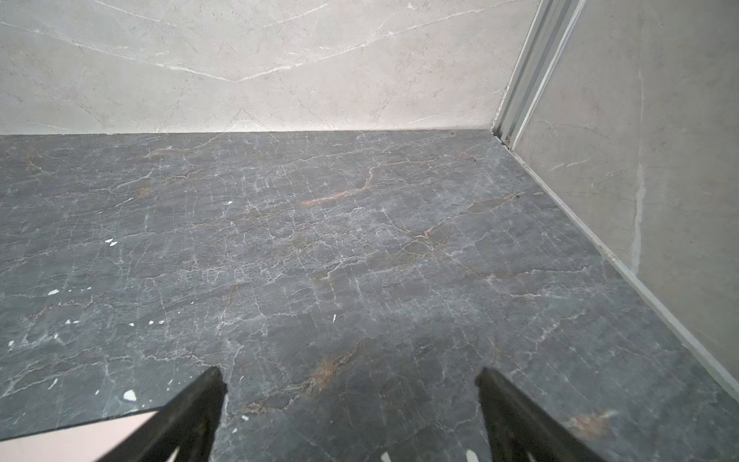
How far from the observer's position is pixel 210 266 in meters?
0.23

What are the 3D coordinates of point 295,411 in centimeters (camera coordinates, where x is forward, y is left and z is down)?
(15.7, 3.6, 10.2)

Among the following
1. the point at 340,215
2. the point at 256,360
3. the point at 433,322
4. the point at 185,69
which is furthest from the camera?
the point at 185,69

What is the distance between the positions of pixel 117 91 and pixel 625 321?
641 millimetres

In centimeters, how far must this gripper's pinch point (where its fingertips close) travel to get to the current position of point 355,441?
8.1

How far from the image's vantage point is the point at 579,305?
0.21 meters

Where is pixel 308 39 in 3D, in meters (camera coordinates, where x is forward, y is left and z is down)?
(0.355, 0.065, -0.247)

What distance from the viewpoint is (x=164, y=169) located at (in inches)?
12.54

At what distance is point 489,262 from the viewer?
238 millimetres

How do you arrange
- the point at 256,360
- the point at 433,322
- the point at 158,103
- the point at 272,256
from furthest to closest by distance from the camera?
the point at 158,103 > the point at 272,256 > the point at 433,322 > the point at 256,360

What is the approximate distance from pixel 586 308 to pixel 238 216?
12.71 inches

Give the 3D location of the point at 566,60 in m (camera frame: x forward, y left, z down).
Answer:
(0.366, -0.299, -0.226)

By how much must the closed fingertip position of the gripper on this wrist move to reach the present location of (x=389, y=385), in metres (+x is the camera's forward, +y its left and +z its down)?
(0.072, -0.021, 0.042)

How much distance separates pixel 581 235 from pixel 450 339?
0.19m

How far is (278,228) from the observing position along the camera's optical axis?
0.26 m

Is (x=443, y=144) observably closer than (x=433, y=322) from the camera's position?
No

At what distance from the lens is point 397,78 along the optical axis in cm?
40.0

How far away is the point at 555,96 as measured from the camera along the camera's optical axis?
0.39 metres

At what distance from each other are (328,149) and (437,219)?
179 millimetres

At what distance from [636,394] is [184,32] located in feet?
1.84

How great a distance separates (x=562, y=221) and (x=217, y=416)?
339 millimetres

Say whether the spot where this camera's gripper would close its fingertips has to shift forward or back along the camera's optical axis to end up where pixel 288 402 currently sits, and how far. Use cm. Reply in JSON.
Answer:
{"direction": "forward", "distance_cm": 6.4}

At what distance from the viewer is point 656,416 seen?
162 mm

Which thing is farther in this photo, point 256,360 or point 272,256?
point 272,256

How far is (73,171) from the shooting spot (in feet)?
1.02

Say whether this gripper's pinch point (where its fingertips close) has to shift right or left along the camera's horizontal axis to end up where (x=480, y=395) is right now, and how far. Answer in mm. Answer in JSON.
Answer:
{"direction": "right", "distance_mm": 45}

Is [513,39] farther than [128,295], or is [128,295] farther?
[513,39]
